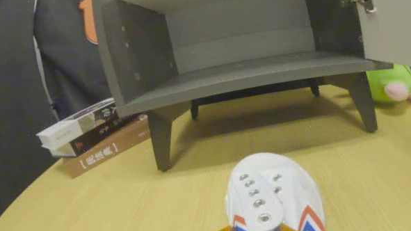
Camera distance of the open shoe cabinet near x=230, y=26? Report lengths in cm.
51.4 cm.
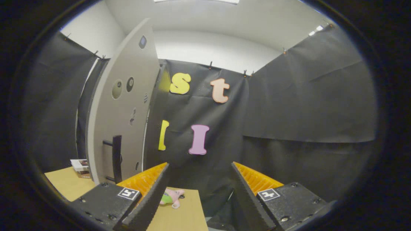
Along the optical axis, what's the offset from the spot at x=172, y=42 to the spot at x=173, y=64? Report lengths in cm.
-22.1 cm.
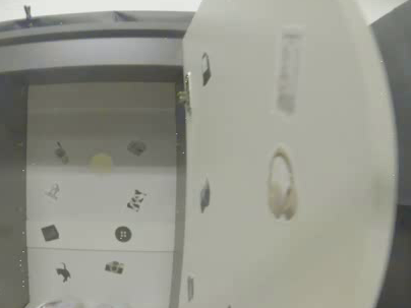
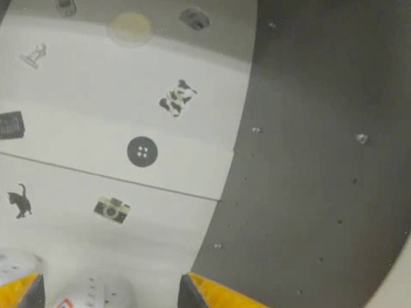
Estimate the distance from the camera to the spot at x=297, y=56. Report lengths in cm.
27.5 cm.
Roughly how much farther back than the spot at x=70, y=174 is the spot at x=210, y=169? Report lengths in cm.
5.7 cm.
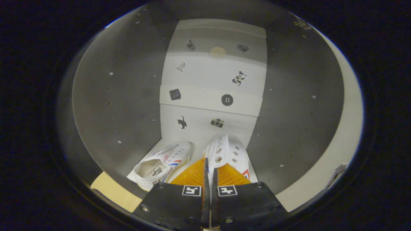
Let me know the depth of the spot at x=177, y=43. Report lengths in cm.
28.1 cm.
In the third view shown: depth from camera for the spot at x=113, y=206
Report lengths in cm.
73.1 cm.
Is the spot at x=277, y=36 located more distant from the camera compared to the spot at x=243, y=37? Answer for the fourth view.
No.
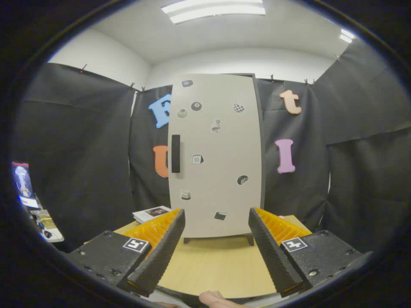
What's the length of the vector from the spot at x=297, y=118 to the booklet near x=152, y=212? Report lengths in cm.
135.5 cm.
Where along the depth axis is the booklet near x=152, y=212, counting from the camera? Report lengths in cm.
75.5 cm.
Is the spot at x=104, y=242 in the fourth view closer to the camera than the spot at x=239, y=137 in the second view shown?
Yes.
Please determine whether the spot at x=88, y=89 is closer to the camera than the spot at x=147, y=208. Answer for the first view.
No.
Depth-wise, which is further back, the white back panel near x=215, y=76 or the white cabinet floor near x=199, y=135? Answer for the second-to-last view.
The white cabinet floor.
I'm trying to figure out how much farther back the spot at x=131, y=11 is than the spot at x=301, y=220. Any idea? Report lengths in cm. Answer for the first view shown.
21.4 cm.
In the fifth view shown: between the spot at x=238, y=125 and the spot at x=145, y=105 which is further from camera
The spot at x=238, y=125.
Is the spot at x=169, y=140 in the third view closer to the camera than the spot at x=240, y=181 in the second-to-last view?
No.
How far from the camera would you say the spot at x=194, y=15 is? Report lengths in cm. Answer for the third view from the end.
36.6 cm.
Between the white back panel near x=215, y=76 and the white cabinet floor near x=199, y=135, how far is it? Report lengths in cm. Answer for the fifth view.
25.1 cm.
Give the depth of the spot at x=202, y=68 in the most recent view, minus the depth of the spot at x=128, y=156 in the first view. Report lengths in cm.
88.0 cm.
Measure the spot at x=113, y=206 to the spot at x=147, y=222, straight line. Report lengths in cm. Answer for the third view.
9.4 cm.
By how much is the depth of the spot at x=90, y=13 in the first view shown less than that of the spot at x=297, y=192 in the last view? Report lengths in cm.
19.8 cm.
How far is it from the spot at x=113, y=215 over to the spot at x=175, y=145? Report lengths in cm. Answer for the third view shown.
23.8 cm.
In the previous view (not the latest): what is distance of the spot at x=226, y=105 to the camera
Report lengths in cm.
35.3 cm.
